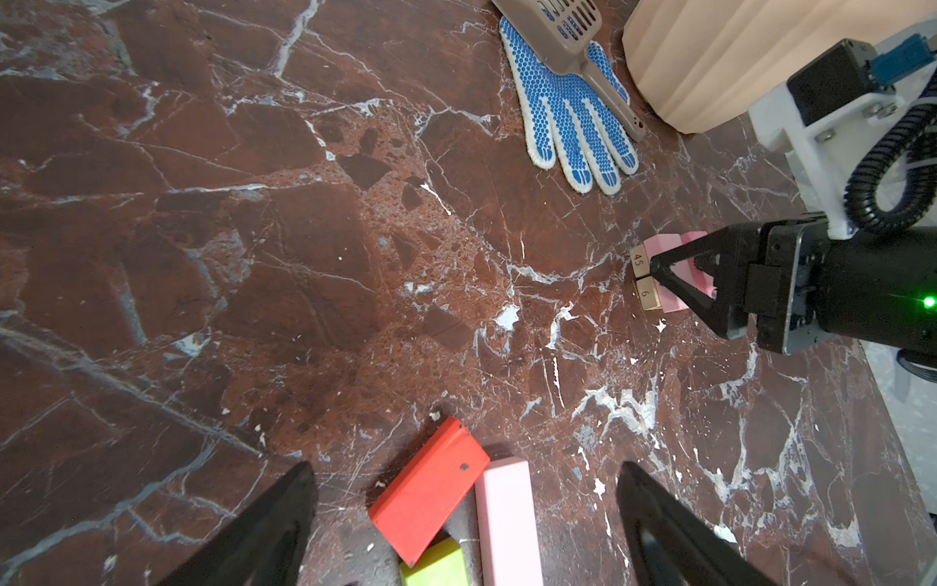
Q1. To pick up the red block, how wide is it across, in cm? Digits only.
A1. 3.3

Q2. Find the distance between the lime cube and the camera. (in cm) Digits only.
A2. 15.8

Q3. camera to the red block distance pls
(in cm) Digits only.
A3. 16.5

